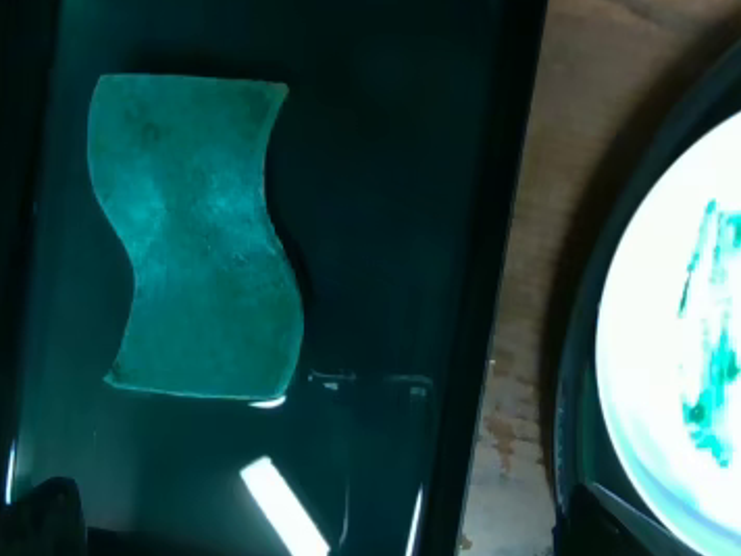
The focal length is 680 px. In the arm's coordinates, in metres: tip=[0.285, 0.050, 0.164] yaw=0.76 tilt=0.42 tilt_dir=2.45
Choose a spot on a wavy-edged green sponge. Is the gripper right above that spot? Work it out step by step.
Wavy-edged green sponge: pixel (196, 234)
Where the gripper would land: (341, 345)
Offset right in the picture ≈ -0.052 m
Offset up in the picture ≈ 0.044 m
Picture right, in the arm's axes = (cos(yaw), sin(yaw)) = (cos(0.76), sin(0.76)) = (0.725, 0.689)
Picture up, in the arm's axes = (-sin(yaw), cos(yaw)) = (-0.689, 0.725)
Move = offset right · picture right + offset up · picture up = -0.052 · (0.725, 0.689) + 0.044 · (-0.689, 0.725) = (-0.068, -0.004) m
New position = tip + move = (0.285, 0.050) + (-0.068, -0.004) = (0.217, 0.046) m
Length of the move = √((-0.068)² + (-0.004)²) = 0.068 m
Lined up (within 0.02 m)? 0.068 ≥ 0.02, so no
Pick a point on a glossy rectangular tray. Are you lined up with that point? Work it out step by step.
Glossy rectangular tray: pixel (7, 215)
Where the gripper would land: (341, 345)
Offset right in the picture ≈ -0.129 m
Offset up in the picture ≈ 0.050 m
Picture right, in the arm's axes = (cos(yaw), sin(yaw)) = (cos(0.76), sin(0.76)) = (0.725, 0.689)
Picture up, in the arm's axes = (-sin(yaw), cos(yaw)) = (-0.689, 0.725)
Move = offset right · picture right + offset up · picture up = -0.129 · (0.725, 0.689) + 0.050 · (-0.689, 0.725) = (-0.128, -0.053) m
New position = tip + move = (0.285, 0.050) + (-0.128, -0.053) = (0.157, -0.003) m
Length of the move = √((-0.128)² + (-0.053)²) = 0.139 m
Lined up (within 0.02 m)? 0.139 ≥ 0.02, so no
